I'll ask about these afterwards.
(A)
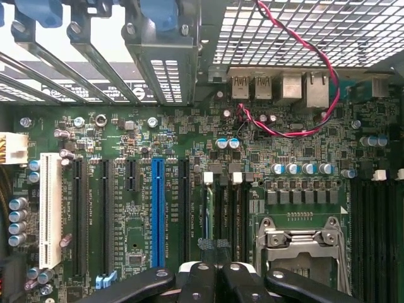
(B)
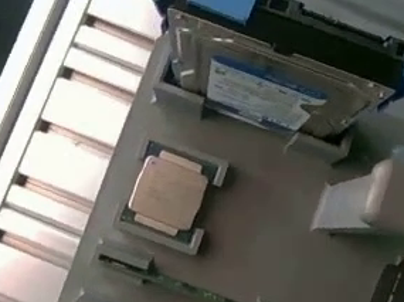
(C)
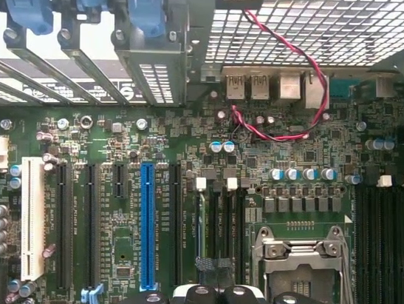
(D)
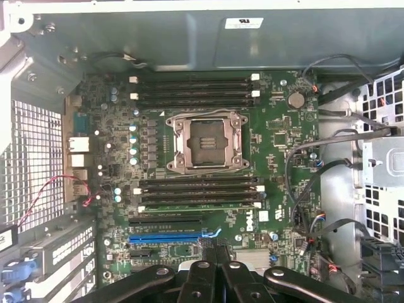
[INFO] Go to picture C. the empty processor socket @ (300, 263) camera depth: 21.6 cm.
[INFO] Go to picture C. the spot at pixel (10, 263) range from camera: 20.9 cm.
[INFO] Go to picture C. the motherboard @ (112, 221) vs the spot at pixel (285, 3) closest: The spot at pixel (285, 3).
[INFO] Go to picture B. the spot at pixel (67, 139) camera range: 39.0 cm.
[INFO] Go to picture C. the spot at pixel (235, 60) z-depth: 18.6 cm.
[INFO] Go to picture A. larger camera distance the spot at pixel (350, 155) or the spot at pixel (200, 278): The spot at pixel (350, 155).
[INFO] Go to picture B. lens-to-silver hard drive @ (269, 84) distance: 27.8 cm.
